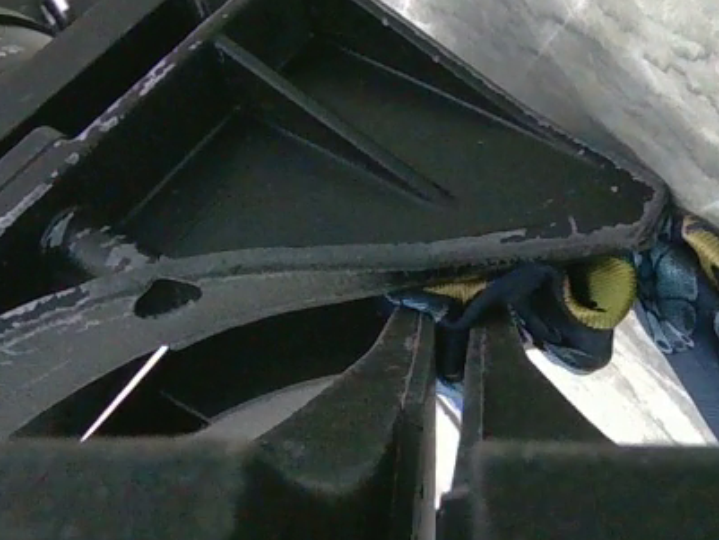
<question>What's the distance from my viewpoint to pixel (74, 375)?
A: 7.1cm
B: 12.6cm
C: 40.2cm
D: 22.5cm</question>
<answer>B</answer>
<question>How far does pixel (402, 115) sit from pixel (553, 43)?
A: 1.5cm
B: 3.1cm</question>
<answer>B</answer>
<question>At what distance from the camera does pixel (553, 43) appear?
A: 7.1cm
B: 49.2cm
C: 25.9cm
D: 13.6cm</question>
<answer>D</answer>
<question>Looking at this photo, what's the depth of pixel (190, 219)?
A: 8.4cm
B: 13.3cm</question>
<answer>B</answer>
<question>I need to know: is pixel (678, 8) nearer the camera than pixel (402, 115) is?
A: Yes
B: No</question>
<answer>A</answer>
<question>how far away is pixel (592, 8) from the camera in this shot
A: 18.6cm
B: 11.8cm</question>
<answer>B</answer>
